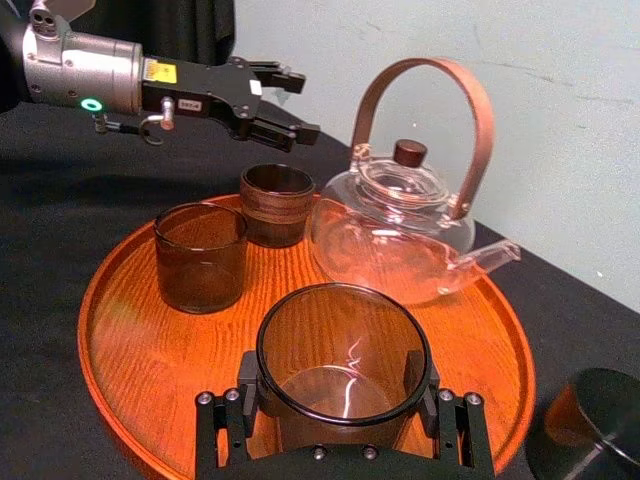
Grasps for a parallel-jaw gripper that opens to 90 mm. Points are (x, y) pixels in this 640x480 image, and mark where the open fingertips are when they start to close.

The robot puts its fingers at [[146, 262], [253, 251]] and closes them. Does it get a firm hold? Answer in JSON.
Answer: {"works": true}

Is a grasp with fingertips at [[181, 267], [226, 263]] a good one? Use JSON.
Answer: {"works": false, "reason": "too_narrow"}

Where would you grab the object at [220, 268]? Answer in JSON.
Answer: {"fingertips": [[141, 260], [259, 255]]}

